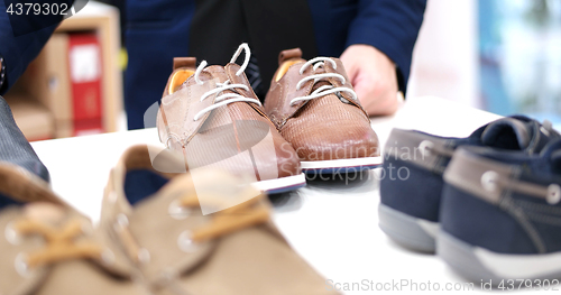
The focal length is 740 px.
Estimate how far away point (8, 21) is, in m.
1.125
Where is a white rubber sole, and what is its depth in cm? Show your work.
Pixel: (341, 164)
Opposite edges: (301, 165), (380, 162)
Size in the image = sqrt((380 - 301)^2 + (165 - 162)^2) = 79 px
Actual size: about 9.0 cm
Depth = focal length * actual size / size in the image = 740 * 9.0 / 79 = 84.3 cm
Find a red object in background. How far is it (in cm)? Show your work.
Pixel: (85, 82)
Opposite edges: (83, 33), (89, 134)
Size in the image = sqrt((89 - 83)^2 + (134 - 33)^2) = 101 px
Actual size: about 30.2 cm
Depth = focal length * actual size / size in the image = 740 * 30.2 / 101 = 221.3 cm
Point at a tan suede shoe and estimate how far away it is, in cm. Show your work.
Pixel: (224, 125)
Opposite edges: (169, 76), (296, 187)
Size in the image = sqrt((296 - 169)^2 + (187 - 76)^2) = 169 px
Actual size: about 19.4 cm
Depth = focal length * actual size / size in the image = 740 * 19.4 / 169 = 84.9 cm
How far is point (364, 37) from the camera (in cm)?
116.4
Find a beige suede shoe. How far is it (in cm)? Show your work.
Pixel: (321, 114)
Opposite edges: (279, 54), (359, 169)
Size in the image = sqrt((359 - 279)^2 + (169 - 54)^2) = 140 px
Actual size: about 17.1 cm
Depth = focal length * actual size / size in the image = 740 * 17.1 / 140 = 90.4 cm
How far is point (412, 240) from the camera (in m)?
0.711
